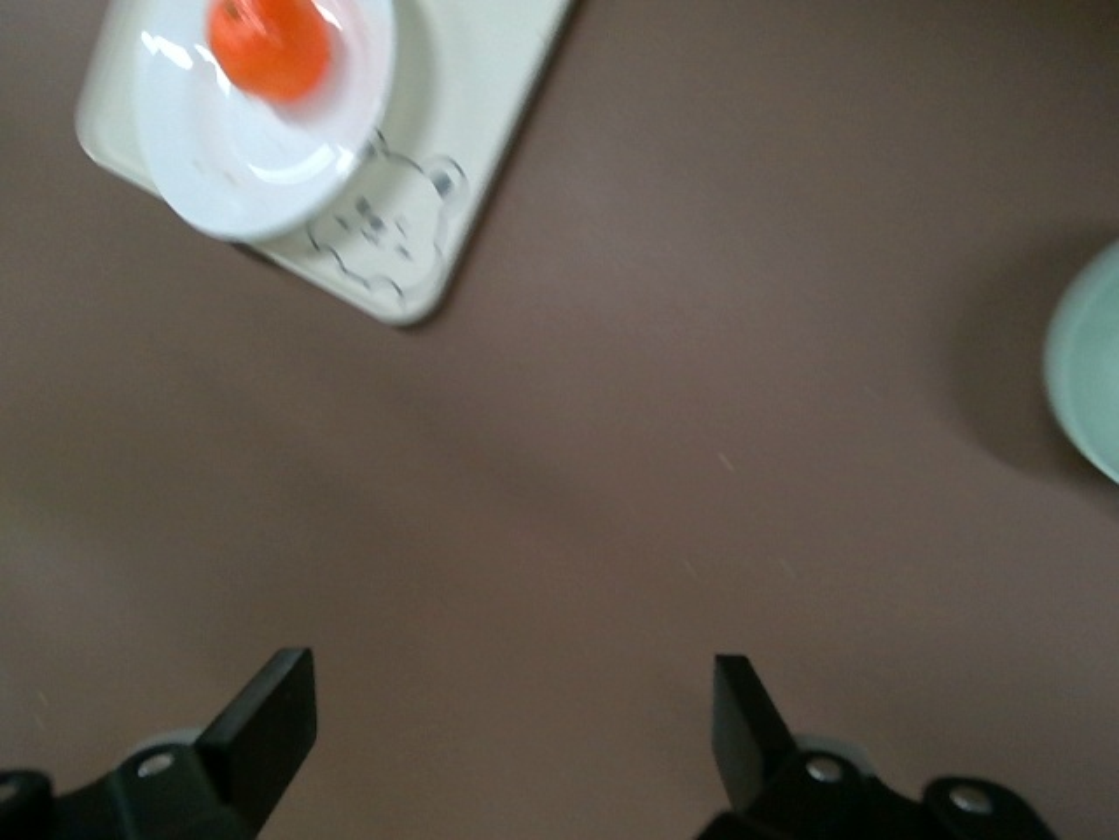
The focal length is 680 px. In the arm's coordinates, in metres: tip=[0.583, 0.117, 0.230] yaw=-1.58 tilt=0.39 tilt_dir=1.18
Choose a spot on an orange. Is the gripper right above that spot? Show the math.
Orange: pixel (270, 44)
Where the gripper would land: (689, 538)
Offset right in the picture ~ -0.250 m
Offset up in the picture ~ 0.308 m
Picture right, in the arm's axes = (cos(yaw), sin(yaw)) = (cos(-1.58), sin(-1.58)) = (-0.009, -1.000)
Picture up, in the arm's axes = (-sin(yaw), cos(yaw)) = (1.000, -0.009)
Move = offset right * picture right + offset up * picture up = -0.250 * (-0.009, -1.000) + 0.308 * (1.000, -0.009) = (0.310, 0.247) m
Target = tip + move = (0.583, 0.117) + (0.310, 0.247) = (0.893, 0.364) m
Distance to move = sqrt(0.310**2 + 0.247**2) = 0.396 m
Lined up (within 0.02 m)? 0.396 >= 0.02, so no
